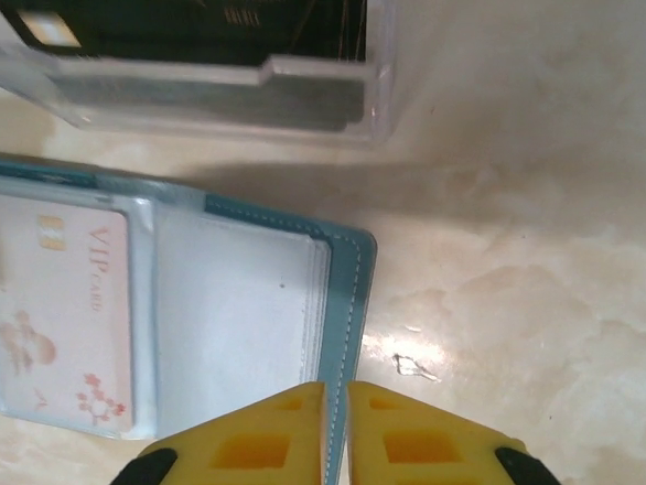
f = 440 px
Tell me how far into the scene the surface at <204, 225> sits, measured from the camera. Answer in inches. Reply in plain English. The estimated depth of the surface at <204, 225> from the camera is 5.3 inches.
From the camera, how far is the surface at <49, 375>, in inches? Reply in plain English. The z-distance from the camera to the surface at <49, 375> is 6.5 inches.
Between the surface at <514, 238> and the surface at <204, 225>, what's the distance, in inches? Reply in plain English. The real-world distance between the surface at <514, 238> and the surface at <204, 225> is approximately 3.8 inches.
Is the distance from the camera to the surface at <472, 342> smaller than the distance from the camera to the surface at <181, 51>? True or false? false
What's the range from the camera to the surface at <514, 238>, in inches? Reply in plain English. The depth of the surface at <514, 238> is 5.3 inches.
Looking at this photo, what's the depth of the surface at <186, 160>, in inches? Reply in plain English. The z-distance from the camera to the surface at <186, 160> is 5.6 inches.
